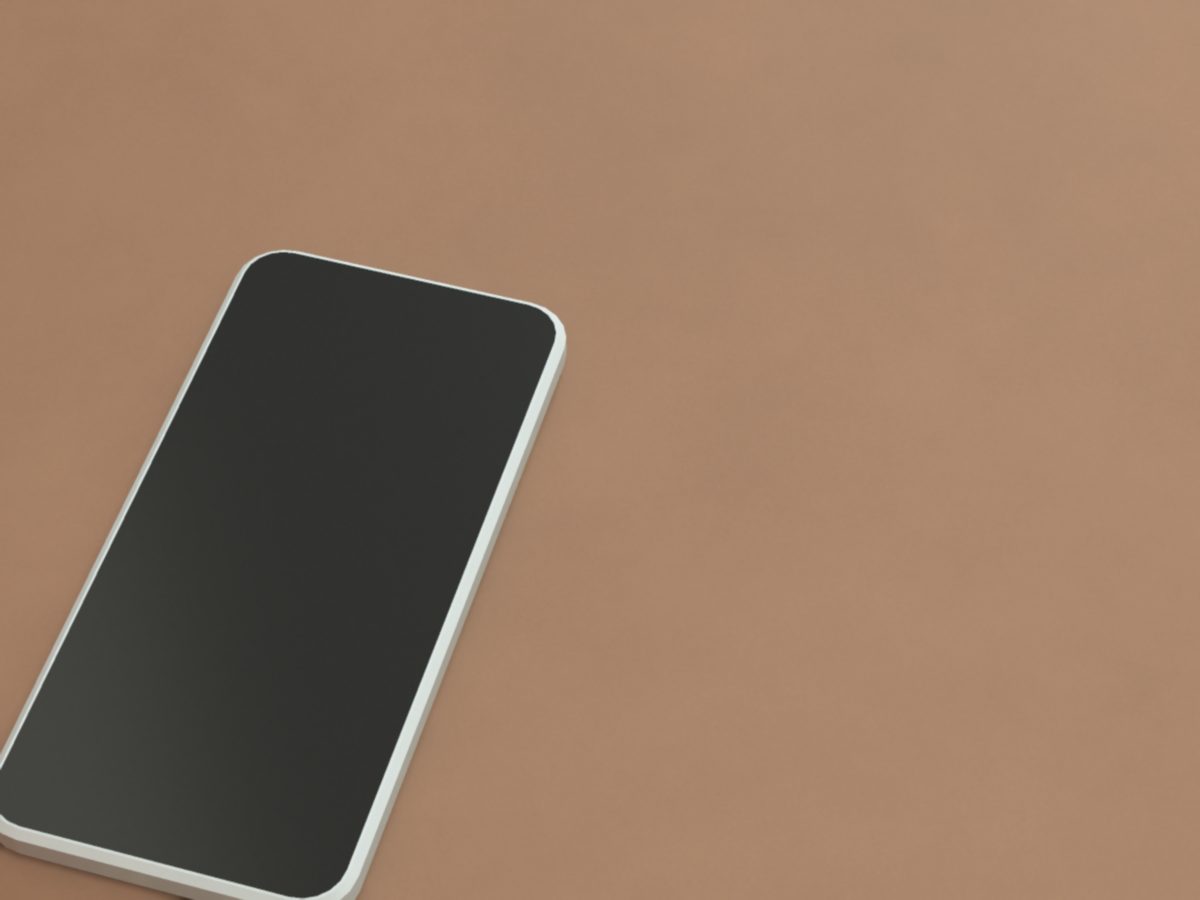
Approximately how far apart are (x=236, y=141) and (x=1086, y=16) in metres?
0.20

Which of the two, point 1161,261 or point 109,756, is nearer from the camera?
point 109,756

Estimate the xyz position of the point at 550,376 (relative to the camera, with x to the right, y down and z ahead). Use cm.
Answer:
(-1.0, -1.5, 58.1)

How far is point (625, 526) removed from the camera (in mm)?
566

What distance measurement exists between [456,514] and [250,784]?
0.234 ft

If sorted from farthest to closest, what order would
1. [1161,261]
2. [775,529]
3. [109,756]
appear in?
[1161,261] → [775,529] → [109,756]

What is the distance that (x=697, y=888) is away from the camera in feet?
1.69

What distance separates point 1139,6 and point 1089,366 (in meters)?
0.11

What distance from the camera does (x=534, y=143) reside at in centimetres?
63.1

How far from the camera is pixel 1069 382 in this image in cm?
58.9

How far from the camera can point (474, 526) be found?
55.5 cm

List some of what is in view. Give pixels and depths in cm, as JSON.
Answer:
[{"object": "phone", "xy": [283, 586], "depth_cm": 54.7}]

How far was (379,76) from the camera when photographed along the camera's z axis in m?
0.64

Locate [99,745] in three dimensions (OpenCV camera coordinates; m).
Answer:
(-0.092, 0.055, 0.524)

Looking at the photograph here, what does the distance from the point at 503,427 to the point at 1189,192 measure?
16.6cm

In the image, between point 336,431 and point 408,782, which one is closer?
point 408,782

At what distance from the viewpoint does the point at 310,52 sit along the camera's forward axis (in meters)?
0.65

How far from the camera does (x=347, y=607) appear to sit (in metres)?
0.54
